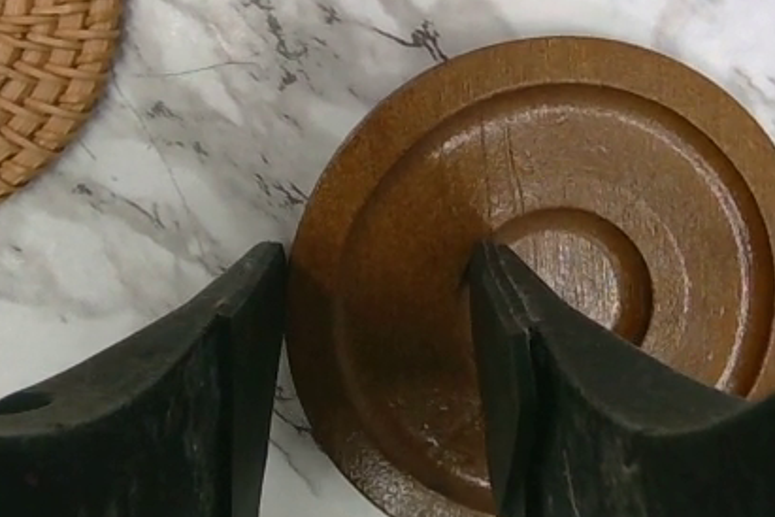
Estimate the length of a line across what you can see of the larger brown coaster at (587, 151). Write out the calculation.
Actual span ≈ 10.8 cm
Edges: (307, 411), (763, 134)
Apparent span = √((763 - 307)² + (411 - 134)²) = 534 px
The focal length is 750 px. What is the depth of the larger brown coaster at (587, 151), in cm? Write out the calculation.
Depth = focal length × actual span / apparent span = 750 × 10.8 / 534 = 15.2 cm
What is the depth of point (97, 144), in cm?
14.8
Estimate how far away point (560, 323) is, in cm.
9.8
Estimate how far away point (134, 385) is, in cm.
7.9
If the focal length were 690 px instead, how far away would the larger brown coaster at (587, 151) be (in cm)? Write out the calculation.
Depth = focal length × actual span / apparent span = 690 × 10.8 / 534 = 14.0 cm
